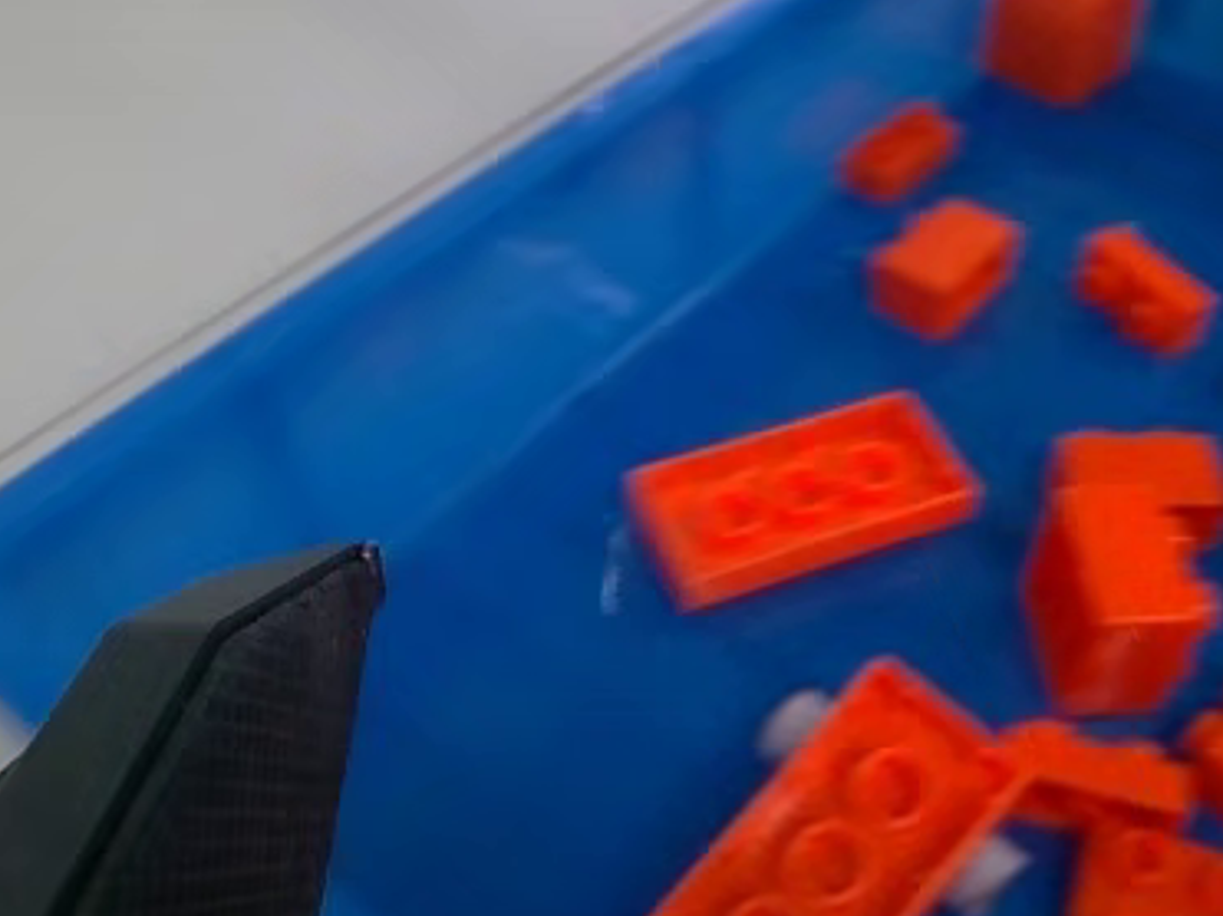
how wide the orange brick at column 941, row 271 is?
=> roughly 2.5cm
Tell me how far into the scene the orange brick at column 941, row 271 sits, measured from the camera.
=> roughly 29.0cm
